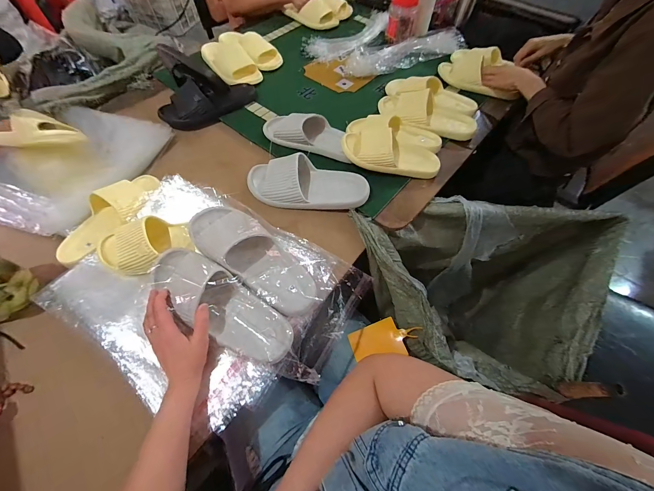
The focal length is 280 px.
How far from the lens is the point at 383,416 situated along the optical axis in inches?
13.83

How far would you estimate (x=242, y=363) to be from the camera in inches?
18.50

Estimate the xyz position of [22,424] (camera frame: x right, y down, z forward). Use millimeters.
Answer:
(-469, 276, 430)

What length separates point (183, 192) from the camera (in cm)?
61.5

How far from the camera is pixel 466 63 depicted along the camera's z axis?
0.842 m

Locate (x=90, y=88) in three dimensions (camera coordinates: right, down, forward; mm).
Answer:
(-688, -457, 808)

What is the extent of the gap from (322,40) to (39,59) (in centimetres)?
86.8

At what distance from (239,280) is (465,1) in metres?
1.264

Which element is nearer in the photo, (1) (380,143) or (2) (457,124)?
(1) (380,143)

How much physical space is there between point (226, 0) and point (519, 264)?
4.492 ft

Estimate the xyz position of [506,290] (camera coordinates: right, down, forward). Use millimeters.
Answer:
(551, 138, 853)

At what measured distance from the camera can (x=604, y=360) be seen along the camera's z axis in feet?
2.252

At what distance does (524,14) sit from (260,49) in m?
0.898

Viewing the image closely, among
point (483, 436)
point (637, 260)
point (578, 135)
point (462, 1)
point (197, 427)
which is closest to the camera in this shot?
point (483, 436)

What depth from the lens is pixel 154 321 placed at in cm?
44.7

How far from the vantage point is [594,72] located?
0.639 m

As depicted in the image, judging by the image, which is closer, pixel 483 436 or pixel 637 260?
pixel 483 436

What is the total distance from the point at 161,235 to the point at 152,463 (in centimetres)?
37.6

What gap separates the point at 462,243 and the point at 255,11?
3.785 feet

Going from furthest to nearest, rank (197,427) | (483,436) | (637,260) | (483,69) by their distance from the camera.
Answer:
1. (637,260)
2. (483,69)
3. (197,427)
4. (483,436)

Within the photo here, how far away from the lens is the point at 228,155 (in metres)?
0.704

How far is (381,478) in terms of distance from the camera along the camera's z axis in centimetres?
25.1

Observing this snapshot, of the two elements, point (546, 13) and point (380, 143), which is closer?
point (380, 143)
